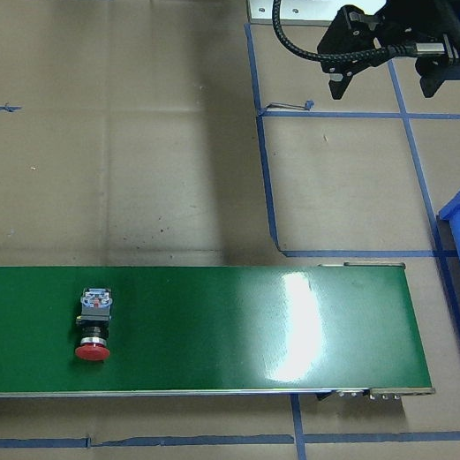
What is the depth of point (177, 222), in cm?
88.0
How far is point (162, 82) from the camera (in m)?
1.006
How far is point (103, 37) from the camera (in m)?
1.047
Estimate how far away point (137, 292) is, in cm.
76.2
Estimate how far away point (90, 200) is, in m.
0.895
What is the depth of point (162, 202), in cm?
89.8
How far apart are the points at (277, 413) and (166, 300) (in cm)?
19.8
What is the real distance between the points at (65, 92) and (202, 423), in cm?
53.3
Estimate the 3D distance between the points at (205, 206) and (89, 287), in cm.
23.0
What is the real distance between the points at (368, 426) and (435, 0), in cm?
55.2
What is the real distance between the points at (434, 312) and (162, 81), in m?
0.527
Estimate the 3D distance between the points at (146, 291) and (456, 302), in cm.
43.1
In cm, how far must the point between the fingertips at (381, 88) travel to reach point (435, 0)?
16.7
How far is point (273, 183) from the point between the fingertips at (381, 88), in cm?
35.1
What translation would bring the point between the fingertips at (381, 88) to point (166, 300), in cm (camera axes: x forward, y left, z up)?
16.3, 20.5, -24.2
